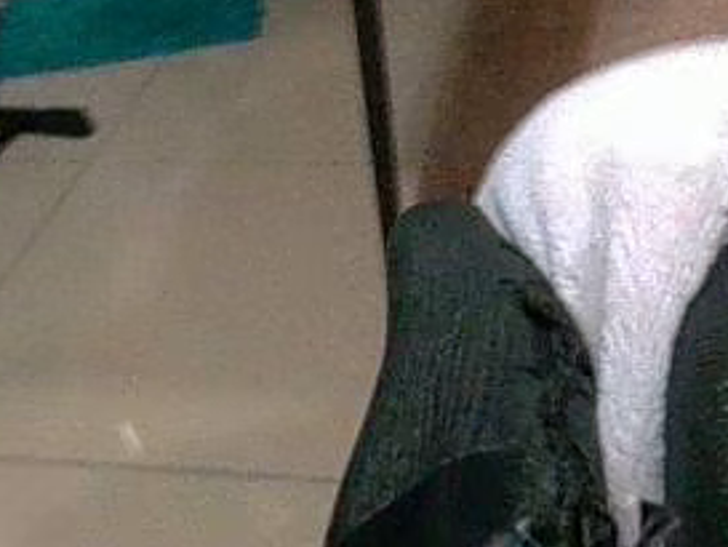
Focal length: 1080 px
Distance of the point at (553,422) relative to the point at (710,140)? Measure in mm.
Roughly 29 mm

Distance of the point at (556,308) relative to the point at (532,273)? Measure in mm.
Roughly 3 mm

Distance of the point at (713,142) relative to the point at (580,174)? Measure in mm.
Roughly 11 mm

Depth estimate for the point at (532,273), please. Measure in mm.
Roughly 73 mm

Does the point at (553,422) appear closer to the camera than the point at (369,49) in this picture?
Yes

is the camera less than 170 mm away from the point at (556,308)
Yes

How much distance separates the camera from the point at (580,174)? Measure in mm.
Roughly 81 mm

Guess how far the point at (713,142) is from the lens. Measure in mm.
Roughly 80 mm

